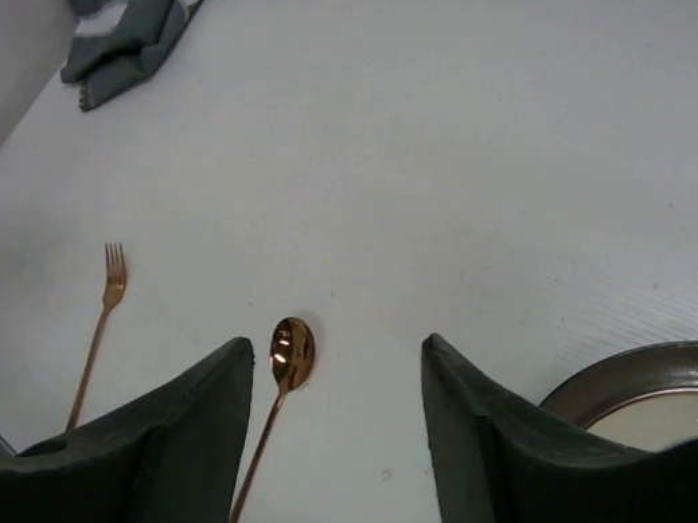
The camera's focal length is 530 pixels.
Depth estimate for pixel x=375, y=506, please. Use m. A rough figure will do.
approx. 0.34 m
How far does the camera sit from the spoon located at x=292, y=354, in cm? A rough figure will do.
approx. 38 cm
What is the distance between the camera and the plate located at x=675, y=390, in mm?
approx. 292 mm
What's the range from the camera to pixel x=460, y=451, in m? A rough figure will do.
approx. 0.08 m
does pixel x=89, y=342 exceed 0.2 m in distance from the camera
yep
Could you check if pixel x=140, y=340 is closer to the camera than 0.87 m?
yep
